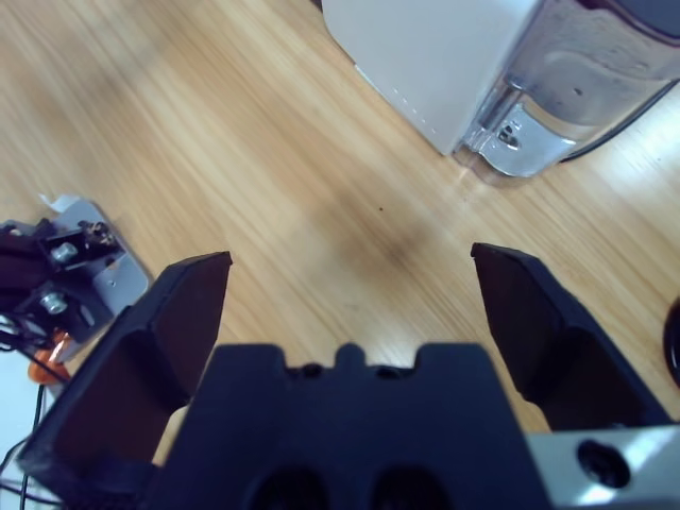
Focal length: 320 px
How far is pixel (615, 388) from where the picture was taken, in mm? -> Around 62 millimetres
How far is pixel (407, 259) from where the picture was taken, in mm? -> Around 275 millimetres
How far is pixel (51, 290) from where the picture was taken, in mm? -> Around 239 millimetres
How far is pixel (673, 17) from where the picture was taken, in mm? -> Around 114 millimetres
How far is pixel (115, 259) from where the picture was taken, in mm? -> Around 275 millimetres
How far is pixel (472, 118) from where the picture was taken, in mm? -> Around 227 millimetres
